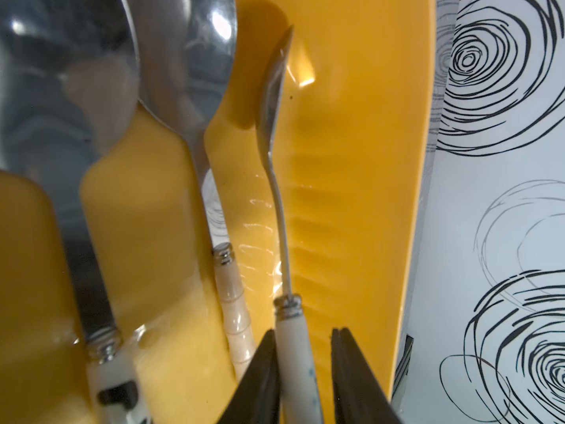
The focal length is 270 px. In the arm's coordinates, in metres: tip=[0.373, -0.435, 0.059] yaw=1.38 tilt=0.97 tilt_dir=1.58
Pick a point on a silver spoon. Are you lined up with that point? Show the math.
Silver spoon: at (299, 391)
Going straight down, the gripper lands at: (242, 301)
Offset right in the picture ≈ -0.021 m (as if seen from straight overhead; perspective puts the point's pixel right of the landing spot)
Offset up in the picture ≈ 0.006 m (as if seen from straight overhead; perspective puts the point's pixel below the landing spot)
Picture right, in the arm's axes = (cos(yaw), sin(yaw)) = (cos(1.38), sin(1.38)) = (0.190, 0.982)
Picture up, in the arm's axes = (-sin(yaw), cos(yaw)) = (-0.982, 0.190)
Move = offset right × picture right + offset up × picture up = -0.021 × (0.190, 0.982) + 0.006 × (-0.982, 0.190) = (-0.010, -0.019) m
New position = tip + move = (0.373, -0.435) + (-0.010, -0.019) = (0.363, -0.454) m
Length of the move = √((-0.010)² + (-0.019)²) = 0.021 m
Lined up (within 0.02 m)? 0.021 ≥ 0.02, so no
